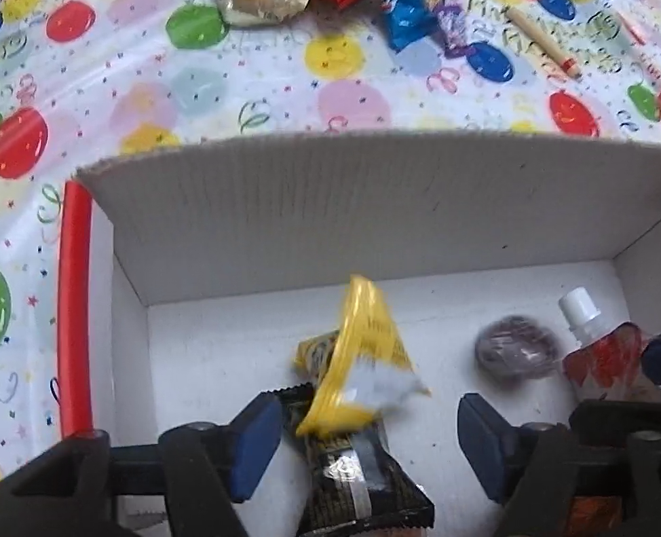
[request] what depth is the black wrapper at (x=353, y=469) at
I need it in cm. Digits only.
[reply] 17.1
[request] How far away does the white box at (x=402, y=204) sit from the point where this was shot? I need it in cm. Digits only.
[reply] 19.4
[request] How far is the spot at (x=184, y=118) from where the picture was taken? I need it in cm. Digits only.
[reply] 28.2
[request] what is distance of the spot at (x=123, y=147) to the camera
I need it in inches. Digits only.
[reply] 10.6
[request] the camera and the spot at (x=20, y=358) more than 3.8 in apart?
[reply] yep
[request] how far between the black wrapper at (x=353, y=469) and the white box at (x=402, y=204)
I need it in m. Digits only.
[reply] 0.101
